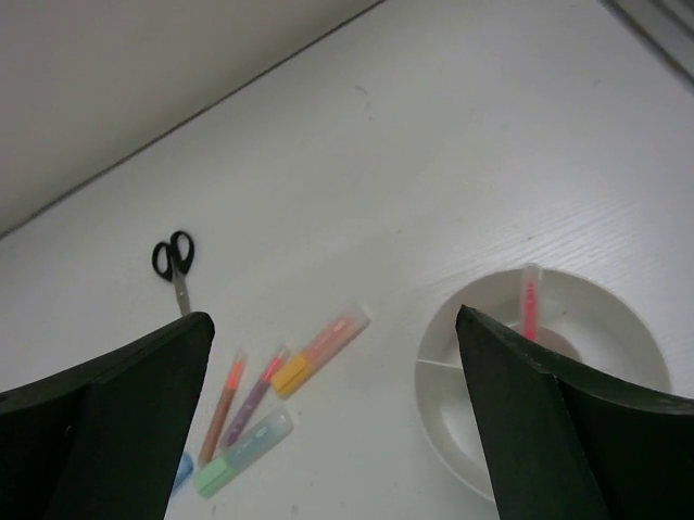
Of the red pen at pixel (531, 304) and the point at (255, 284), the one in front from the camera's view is the red pen at pixel (531, 304).
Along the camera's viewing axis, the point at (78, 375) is 9 cm out.
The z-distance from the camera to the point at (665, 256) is 34 cm.
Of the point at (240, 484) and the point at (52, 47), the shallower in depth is the point at (240, 484).
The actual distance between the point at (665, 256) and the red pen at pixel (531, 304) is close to 15 cm.
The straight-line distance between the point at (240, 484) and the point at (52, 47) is 55 cm.
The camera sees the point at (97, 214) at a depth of 65 cm.
